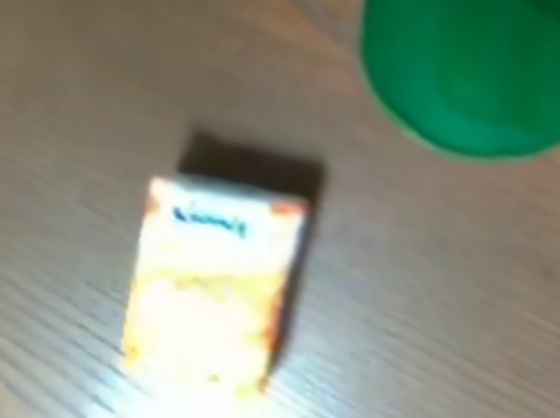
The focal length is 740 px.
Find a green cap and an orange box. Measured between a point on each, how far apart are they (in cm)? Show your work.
Green cap: at (499, 42), depth ≈ 17.6 cm
Orange box: at (220, 227), depth ≈ 25.6 cm
Difference across the image ≈ 8.3 cm
Depth difference = 25.6 − 17.6 = 8.0 cm
Distance = √(difference across the image² + depth difference²) = √(8.3² + 8.0²) = 11.5 cm
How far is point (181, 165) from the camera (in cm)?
28.5
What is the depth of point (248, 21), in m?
0.275
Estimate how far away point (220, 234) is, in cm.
25.6
